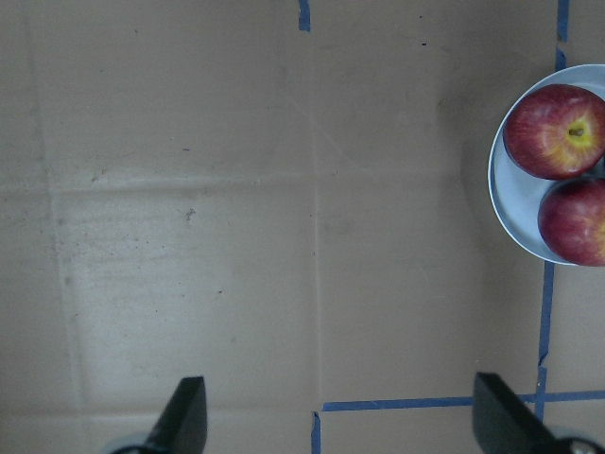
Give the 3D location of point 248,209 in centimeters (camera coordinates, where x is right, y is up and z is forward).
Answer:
(-5.4, 1.8, 42.4)

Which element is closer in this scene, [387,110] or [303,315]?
[387,110]

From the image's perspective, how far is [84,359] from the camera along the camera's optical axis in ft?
1.469

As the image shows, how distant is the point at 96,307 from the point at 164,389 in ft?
0.357

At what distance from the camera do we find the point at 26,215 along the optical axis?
0.421 m

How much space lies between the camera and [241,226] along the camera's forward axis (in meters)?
0.427

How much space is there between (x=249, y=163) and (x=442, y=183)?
0.186 meters

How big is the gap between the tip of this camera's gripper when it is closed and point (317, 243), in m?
0.274

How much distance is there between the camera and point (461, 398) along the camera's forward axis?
462 mm

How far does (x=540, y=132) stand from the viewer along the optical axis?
1.141 feet

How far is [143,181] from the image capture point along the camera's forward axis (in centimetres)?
41.7

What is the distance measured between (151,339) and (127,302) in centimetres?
4.5

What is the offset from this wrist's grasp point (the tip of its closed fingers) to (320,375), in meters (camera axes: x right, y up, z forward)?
(0.006, -0.095, 0.295)

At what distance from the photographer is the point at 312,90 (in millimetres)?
405

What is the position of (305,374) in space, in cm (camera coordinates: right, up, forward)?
(0.2, -15.1, 45.4)

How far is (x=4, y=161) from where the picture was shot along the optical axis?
0.412m

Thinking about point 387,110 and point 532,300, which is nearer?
point 387,110

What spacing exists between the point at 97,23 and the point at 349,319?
36.4 centimetres

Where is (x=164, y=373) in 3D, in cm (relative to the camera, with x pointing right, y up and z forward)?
(-14.4, -14.9, 45.2)

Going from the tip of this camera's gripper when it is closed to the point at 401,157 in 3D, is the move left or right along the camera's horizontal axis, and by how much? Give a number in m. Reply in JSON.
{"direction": "right", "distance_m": 0.080}

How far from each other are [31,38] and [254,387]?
0.394 m

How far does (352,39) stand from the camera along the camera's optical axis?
398mm

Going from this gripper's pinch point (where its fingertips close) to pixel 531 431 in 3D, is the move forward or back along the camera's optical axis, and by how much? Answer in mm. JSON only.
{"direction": "back", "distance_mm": 50}

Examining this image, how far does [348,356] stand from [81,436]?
0.295m

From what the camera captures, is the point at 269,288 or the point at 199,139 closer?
the point at 199,139
